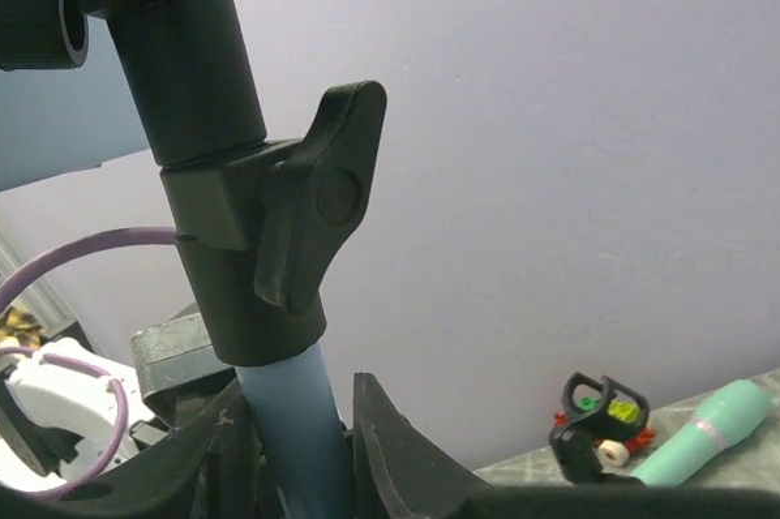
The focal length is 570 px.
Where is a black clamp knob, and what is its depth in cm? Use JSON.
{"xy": [318, 183], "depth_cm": 9.8}
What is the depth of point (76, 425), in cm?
42.8
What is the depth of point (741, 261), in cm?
57.6
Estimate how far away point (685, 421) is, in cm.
58.0
